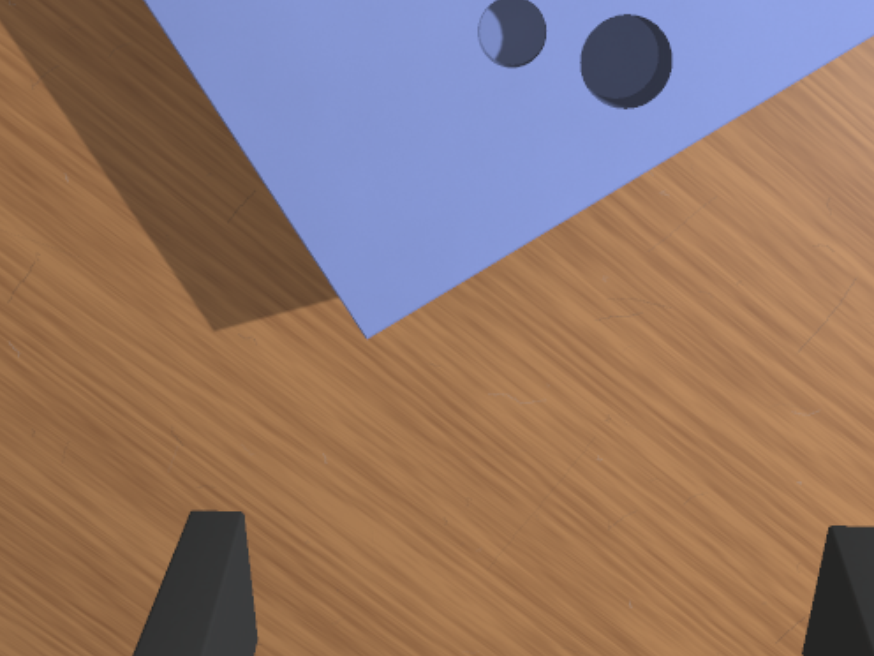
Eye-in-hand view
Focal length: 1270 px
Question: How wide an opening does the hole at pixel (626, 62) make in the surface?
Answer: About 22 mm.

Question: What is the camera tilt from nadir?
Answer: About 15°.

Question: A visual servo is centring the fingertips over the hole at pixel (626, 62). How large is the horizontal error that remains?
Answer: About 55 mm.

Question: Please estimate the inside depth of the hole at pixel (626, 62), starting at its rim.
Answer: About 33 mm.

